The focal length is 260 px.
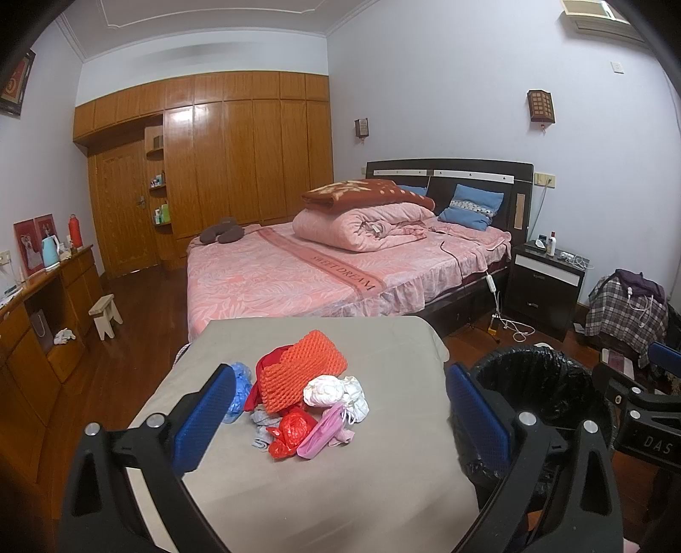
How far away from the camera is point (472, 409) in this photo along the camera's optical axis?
8.1 cm

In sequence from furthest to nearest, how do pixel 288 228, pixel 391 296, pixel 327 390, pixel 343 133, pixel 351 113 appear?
pixel 343 133 > pixel 351 113 > pixel 288 228 > pixel 391 296 > pixel 327 390

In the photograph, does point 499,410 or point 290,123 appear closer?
point 499,410

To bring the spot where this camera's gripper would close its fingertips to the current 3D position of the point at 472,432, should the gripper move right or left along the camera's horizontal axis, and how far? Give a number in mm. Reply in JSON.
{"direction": "right", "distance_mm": 49}

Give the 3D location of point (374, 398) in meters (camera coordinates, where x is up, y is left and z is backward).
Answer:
(-0.182, -0.057, -0.411)

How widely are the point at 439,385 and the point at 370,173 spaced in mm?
2834

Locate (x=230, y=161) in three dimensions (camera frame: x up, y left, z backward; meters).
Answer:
(1.604, 1.377, -2.769)

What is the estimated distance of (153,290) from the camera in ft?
7.55

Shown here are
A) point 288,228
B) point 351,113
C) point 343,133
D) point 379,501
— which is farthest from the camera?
point 343,133

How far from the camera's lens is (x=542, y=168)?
1258mm

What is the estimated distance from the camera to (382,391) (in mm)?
424

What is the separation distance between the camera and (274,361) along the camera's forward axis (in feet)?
1.33

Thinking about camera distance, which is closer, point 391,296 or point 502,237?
point 391,296

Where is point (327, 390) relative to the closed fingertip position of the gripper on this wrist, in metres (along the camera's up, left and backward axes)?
(-0.107, 0.018, -0.220)

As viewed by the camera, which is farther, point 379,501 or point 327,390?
point 327,390

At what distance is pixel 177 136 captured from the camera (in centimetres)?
227.2

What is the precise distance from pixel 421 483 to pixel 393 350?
0.30 meters

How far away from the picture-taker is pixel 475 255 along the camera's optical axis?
4.399 ft

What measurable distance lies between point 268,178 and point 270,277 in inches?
100.70

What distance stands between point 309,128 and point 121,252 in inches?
126.38

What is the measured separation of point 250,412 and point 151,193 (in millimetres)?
3446

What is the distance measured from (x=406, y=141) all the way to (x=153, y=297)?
3.01 m

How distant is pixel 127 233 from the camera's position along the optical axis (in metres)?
2.68

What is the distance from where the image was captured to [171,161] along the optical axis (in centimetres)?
236.1

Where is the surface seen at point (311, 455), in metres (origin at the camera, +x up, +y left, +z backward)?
(-0.220, 0.039, -0.295)

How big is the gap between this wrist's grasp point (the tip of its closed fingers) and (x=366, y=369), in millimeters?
372

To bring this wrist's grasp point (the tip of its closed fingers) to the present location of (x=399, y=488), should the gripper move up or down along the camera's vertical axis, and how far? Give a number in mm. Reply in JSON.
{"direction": "down", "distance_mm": 218}
